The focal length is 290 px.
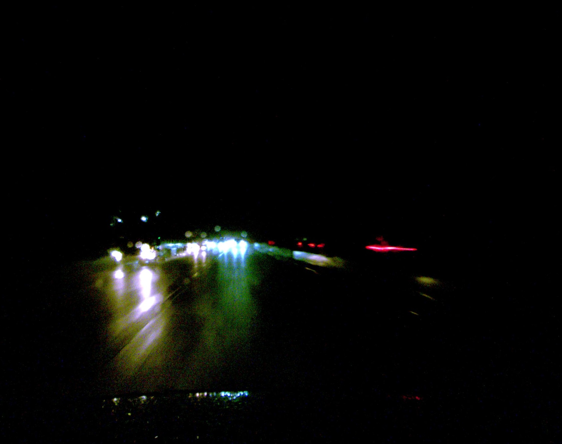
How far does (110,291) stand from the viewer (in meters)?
9.31

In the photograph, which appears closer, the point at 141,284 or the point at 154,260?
the point at 141,284

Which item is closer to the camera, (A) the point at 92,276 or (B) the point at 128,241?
(A) the point at 92,276

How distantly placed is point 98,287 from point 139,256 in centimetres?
944

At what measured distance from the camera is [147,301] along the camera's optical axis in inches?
304

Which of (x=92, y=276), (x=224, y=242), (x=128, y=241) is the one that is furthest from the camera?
(x=224, y=242)

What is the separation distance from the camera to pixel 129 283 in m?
11.0

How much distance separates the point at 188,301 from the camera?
7.66 meters

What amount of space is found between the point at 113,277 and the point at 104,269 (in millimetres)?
5059

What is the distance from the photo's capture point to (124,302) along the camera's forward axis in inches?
295

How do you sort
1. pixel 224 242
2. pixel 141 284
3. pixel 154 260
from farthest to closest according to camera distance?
pixel 224 242, pixel 154 260, pixel 141 284

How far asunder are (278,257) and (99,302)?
57.2 feet

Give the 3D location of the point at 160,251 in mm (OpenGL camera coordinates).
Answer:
(-9729, -2319, -22407)

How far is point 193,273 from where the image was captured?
14.1 m

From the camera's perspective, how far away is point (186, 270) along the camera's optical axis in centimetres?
1597

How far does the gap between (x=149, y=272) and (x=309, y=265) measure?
8.61 meters

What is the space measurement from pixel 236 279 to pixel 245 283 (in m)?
1.02

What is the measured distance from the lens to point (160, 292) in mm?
9018

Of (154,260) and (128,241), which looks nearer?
(128,241)

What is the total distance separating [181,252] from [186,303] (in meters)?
25.1

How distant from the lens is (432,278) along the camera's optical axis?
656 cm

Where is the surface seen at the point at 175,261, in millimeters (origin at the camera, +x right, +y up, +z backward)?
(-8487, -3207, -22588)

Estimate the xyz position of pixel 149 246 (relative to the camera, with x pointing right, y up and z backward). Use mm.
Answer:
(-9322, -1724, -19592)
